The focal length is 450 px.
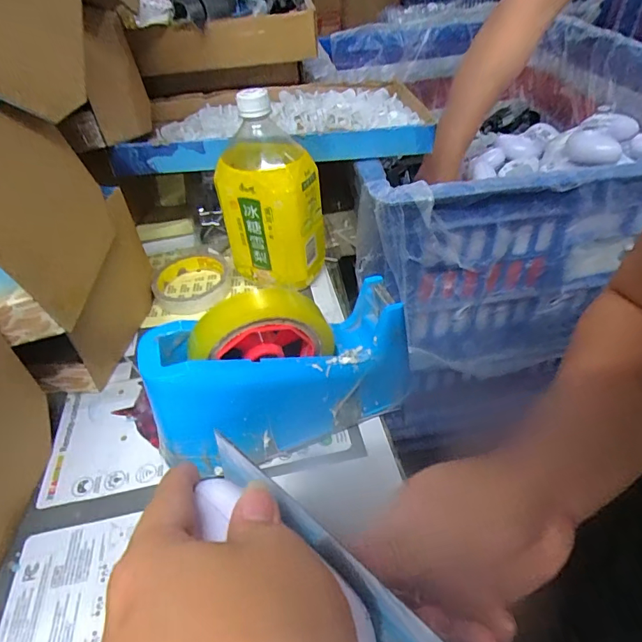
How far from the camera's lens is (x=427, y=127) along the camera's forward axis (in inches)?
20.36

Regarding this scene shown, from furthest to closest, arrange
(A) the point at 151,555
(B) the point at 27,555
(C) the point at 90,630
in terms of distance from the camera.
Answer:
1. (B) the point at 27,555
2. (C) the point at 90,630
3. (A) the point at 151,555

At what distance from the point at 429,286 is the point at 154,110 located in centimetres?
43.2

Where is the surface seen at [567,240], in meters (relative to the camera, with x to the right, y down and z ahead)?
(0.289, -0.094, 0.531)

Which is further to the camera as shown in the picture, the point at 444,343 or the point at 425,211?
the point at 444,343

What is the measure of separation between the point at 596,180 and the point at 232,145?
37.9 cm

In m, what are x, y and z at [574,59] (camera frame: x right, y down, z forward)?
(0.570, -0.588, 1.019)

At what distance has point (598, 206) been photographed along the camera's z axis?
1.628 feet

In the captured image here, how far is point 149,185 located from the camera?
63.0 centimetres

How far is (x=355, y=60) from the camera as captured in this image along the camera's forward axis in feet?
3.545

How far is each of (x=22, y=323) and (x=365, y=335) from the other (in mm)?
258

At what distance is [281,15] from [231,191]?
301mm

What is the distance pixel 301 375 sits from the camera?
32.3 centimetres

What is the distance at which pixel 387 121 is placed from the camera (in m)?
0.573

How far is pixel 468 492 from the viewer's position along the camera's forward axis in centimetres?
23.7

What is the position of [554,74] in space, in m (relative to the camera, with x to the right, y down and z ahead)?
(0.557, -0.587, 1.080)

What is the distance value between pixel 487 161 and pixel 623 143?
18.7 centimetres

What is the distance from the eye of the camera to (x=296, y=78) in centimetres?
67.8

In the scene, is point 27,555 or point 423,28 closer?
point 27,555

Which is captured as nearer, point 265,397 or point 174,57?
point 265,397

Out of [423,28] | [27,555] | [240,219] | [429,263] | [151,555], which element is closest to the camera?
[151,555]

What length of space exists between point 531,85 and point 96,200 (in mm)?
1139

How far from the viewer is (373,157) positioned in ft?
1.733
